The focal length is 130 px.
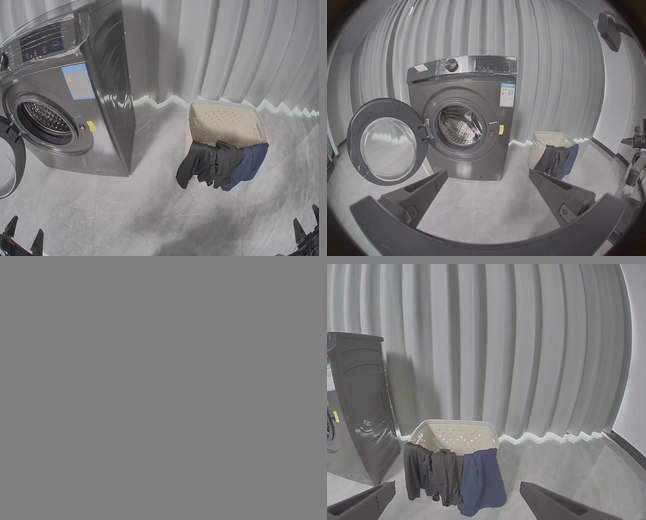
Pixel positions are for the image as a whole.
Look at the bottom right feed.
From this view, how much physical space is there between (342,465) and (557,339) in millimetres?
1633

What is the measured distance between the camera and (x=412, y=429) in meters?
0.983

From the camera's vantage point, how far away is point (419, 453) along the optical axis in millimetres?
424

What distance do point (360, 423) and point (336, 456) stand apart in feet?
0.969

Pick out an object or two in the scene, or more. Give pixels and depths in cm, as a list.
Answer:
- grey washing machine (351,393): 41.1 cm
- navy garment (480,478): 43.5 cm
- cream laundry basket (454,434): 69.7 cm

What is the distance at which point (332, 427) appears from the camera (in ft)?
1.174

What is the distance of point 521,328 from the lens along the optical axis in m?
0.932

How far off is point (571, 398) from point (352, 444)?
4.923 ft

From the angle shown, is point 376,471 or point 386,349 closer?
point 376,471

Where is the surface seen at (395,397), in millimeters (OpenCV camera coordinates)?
(-654, 19, 843)

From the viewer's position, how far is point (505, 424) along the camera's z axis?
1110mm

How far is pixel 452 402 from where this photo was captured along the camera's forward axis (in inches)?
37.56

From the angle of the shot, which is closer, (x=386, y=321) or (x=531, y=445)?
(x=386, y=321)

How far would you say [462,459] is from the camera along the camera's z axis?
0.450 m

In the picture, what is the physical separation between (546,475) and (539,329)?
0.975 metres

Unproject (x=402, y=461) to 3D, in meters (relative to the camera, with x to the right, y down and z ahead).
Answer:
(-0.577, 0.477, 0.741)

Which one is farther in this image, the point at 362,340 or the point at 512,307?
the point at 512,307

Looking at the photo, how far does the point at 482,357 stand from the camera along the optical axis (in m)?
0.935
